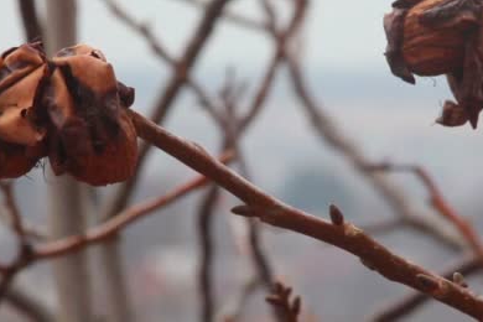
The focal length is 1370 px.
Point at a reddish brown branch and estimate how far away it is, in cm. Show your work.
Position in the image: (120, 219)
Edges: (39, 259), (232, 157)
Apparent span = sqrt((232 - 39)**2 + (259 - 157)**2) = 218 px
Physical span ~ 11.2 cm
Depth = focal length * physical span / apparent span = 1370 * 11.2 / 218 = 70.4 cm
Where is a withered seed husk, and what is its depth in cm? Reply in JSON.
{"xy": [46, 114], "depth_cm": 45.2}
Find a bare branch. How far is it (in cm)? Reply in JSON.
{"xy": [471, 239], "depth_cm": 77.0}
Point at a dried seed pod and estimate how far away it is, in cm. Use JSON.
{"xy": [455, 48], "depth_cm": 51.3}
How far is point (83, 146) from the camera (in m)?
0.445
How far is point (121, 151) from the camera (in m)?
0.453
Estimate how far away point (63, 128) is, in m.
0.444
